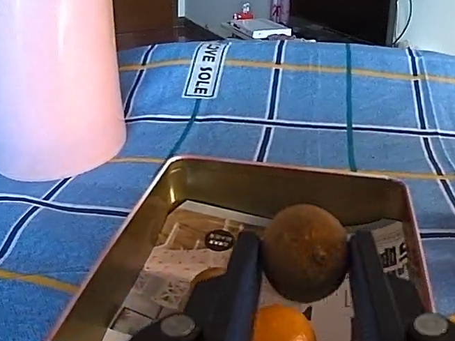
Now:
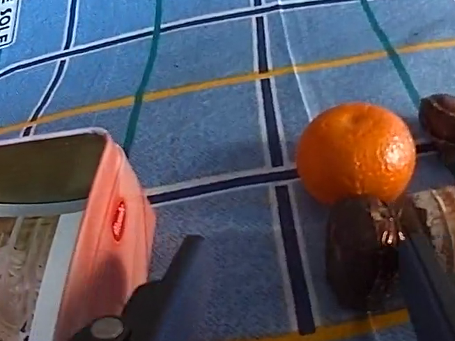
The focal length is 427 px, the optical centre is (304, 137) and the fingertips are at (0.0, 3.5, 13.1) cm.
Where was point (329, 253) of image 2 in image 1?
out of view
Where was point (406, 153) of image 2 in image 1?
out of view
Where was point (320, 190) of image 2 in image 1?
out of view
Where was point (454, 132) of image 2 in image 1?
out of view
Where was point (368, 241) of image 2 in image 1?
out of view
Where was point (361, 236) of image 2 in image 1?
out of view
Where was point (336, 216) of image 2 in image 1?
out of view
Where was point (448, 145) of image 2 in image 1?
out of view
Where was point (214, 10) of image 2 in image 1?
[392, 124]
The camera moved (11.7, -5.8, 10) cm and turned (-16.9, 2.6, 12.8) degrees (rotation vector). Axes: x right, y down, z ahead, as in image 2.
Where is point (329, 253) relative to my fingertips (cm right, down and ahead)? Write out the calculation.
In image 1: out of view, so can't triangulate
Estimated depth: about 13.8 cm
Right of the camera: about 0.9 cm
Down from the camera: about 3.9 cm
From the fingertips = (right, down, depth) - fingertips = (0.9, 3.9, 13.8) - (0.0, 3.5, 13.1) = (0.9, 0.4, 0.7) cm
If I closed now, would that point be between the fingertips? maybe
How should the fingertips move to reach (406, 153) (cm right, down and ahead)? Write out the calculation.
In image 1: out of view, so can't triangulate
Estimated depth: about 15.7 cm
Right of the camera = (x - centre x) * depth / focal length = (406 - 304) * 15.7 / 427 = 3.8 cm
Down from the camera = (y - centre y) * depth / focal length = (153 - 137) * 15.7 / 427 = 0.6 cm
From the fingertips = (right, down, depth) - fingertips = (3.8, 0.6, 15.7) - (0.0, 3.5, 13.1) = (3.8, -2.9, 2.6) cm
If I closed now, would that point be between the fingertips? no
